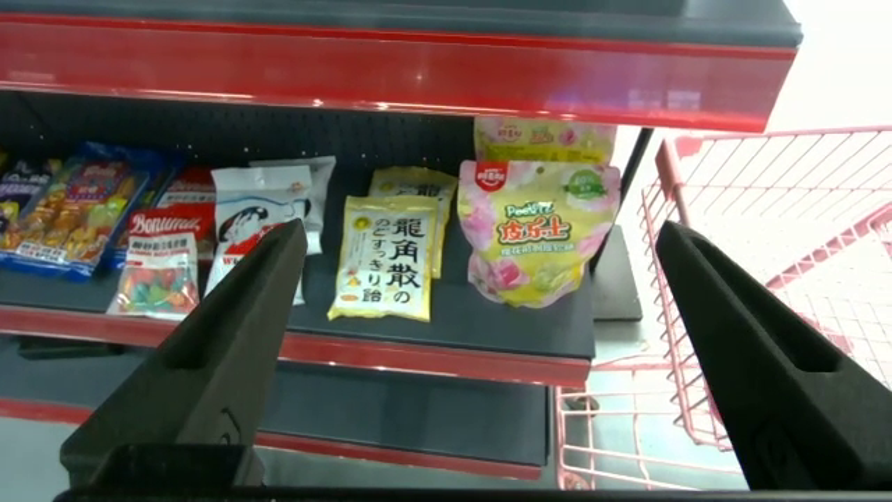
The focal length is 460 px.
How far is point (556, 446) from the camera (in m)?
0.897
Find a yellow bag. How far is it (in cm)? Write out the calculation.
Pixel: (382, 286)
Opposite edges: (341, 254), (431, 261)
Size in the image = √((431 − 341)² + (261 − 254)²) = 90 px
Physical size ≈ 12.4 cm
Depth = focal length × physical size / size in the image = 460 × 12.4 / 90 = 63.4 cm
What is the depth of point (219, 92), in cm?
25.0
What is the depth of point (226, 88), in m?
0.249
